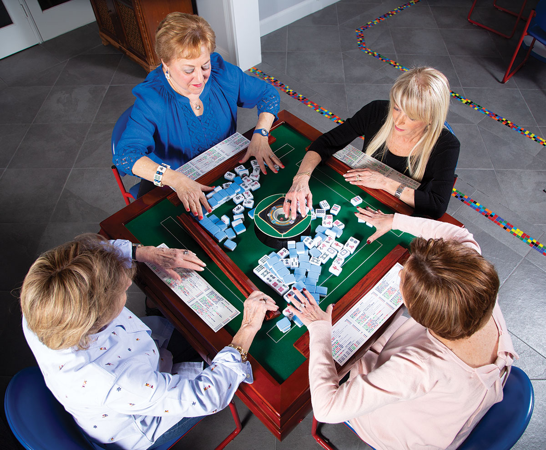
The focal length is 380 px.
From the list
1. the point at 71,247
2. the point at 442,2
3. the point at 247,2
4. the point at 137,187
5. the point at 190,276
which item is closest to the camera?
the point at 71,247

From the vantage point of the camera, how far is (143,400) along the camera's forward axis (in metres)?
1.40

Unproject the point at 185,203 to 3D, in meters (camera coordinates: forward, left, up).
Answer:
(2.07, 0.47, 0.12)

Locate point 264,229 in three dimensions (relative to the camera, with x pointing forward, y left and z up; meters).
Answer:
(2.00, 0.04, -0.02)

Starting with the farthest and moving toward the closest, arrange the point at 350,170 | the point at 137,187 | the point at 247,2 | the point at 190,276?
the point at 247,2
the point at 137,187
the point at 350,170
the point at 190,276

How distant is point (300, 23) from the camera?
565 cm

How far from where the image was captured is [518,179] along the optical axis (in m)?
3.70

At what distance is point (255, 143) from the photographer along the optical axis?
7.64 feet

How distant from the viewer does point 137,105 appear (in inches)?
91.1

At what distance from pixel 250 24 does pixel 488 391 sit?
14.5ft

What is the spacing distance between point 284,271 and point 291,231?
0.81 ft

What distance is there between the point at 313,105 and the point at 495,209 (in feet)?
7.18

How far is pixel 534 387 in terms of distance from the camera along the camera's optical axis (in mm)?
2521

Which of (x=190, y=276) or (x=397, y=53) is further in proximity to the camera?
(x=397, y=53)

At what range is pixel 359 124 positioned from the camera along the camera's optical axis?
2.50 meters

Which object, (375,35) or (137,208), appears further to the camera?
(375,35)

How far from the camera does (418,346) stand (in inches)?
56.4

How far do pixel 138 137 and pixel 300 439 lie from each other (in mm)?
2071

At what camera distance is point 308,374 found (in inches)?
60.2

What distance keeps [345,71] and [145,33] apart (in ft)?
8.04

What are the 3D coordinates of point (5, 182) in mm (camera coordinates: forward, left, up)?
(3746, 2627, 415)

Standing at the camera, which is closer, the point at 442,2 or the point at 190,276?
the point at 190,276

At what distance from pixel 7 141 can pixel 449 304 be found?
15.2 ft
